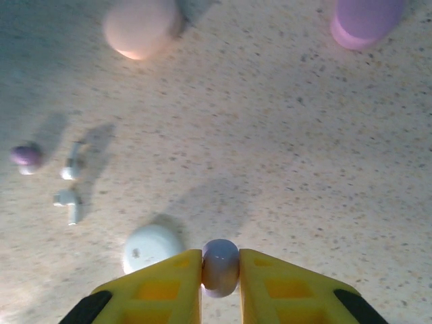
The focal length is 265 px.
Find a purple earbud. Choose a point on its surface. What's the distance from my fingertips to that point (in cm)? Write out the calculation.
Where the fingertips would meet: pixel (221, 262), depth: about 9.3 cm
Purple earbud: pixel (221, 269), depth: about 8.8 cm
Ahead = object depth - fingertip depth = 8.8 - 9.3 = -0.5 cm
Right of the fingertips: about 0.0 cm
Down from the fingertips: about 0.0 cm
Distance = sqrt(ahead^2 + right^2 + down^2) = sqrt((-0.5)^2 + 0.0^2 + 0.0^2) = 0.5 cm
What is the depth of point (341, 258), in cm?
20.0
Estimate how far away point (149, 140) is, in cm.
22.2
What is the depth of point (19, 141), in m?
0.243
